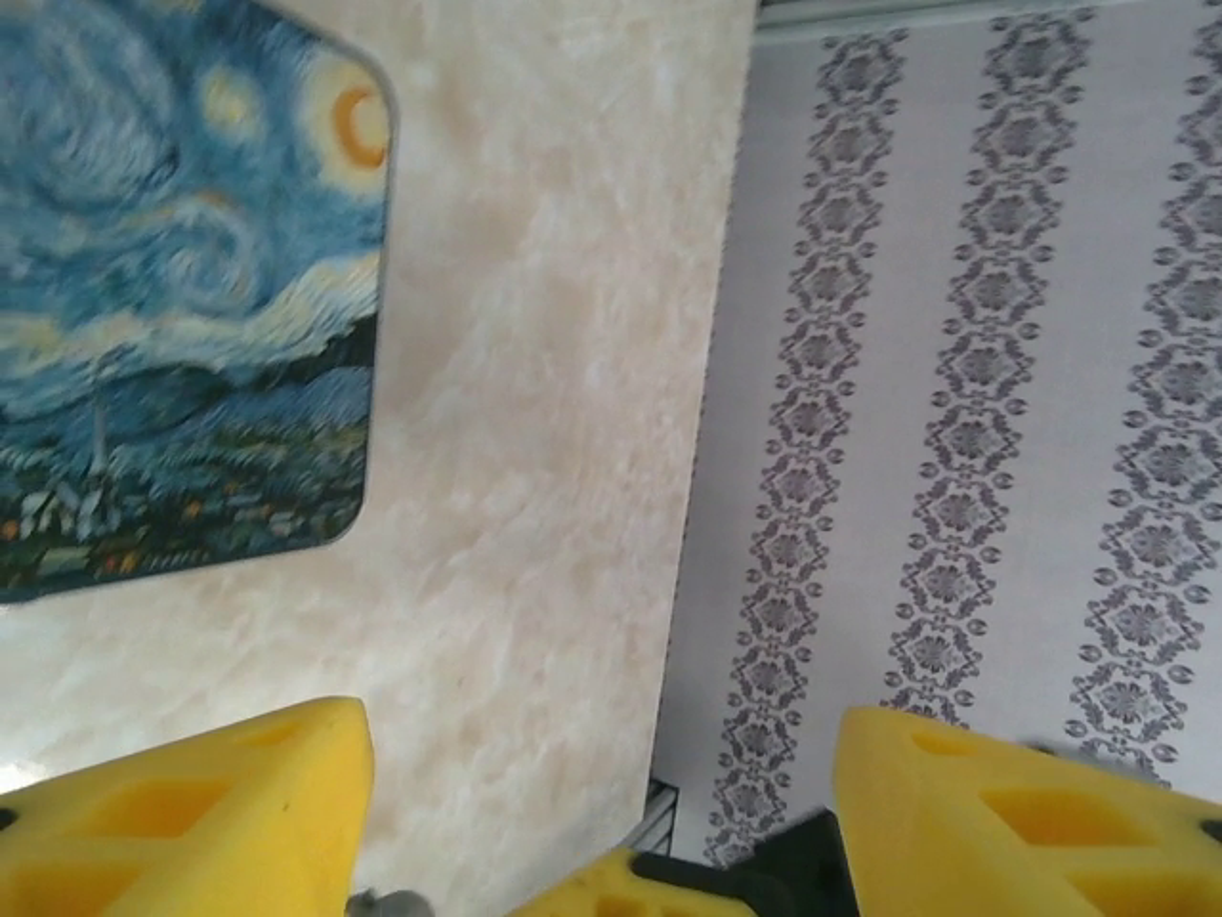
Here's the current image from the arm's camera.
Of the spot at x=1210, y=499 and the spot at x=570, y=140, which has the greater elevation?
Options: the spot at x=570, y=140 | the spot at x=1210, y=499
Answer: the spot at x=1210, y=499
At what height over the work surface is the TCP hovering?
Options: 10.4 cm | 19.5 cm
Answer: 19.5 cm
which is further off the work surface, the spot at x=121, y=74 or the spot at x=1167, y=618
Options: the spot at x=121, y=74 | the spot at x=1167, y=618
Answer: the spot at x=1167, y=618
